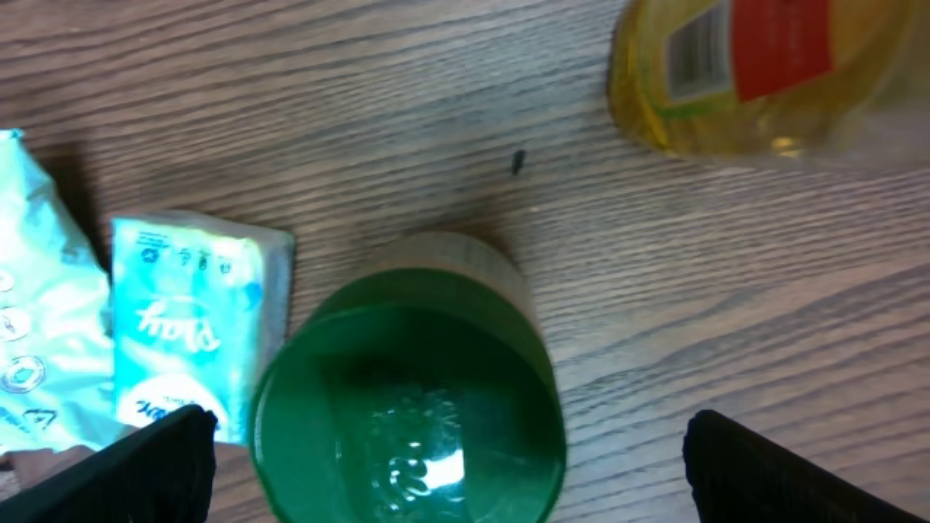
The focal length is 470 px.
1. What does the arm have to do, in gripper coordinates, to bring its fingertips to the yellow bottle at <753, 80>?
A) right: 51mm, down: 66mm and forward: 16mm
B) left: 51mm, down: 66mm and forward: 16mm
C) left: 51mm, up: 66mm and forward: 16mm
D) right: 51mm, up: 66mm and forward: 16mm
D
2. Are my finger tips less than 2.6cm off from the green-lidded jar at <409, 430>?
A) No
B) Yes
B
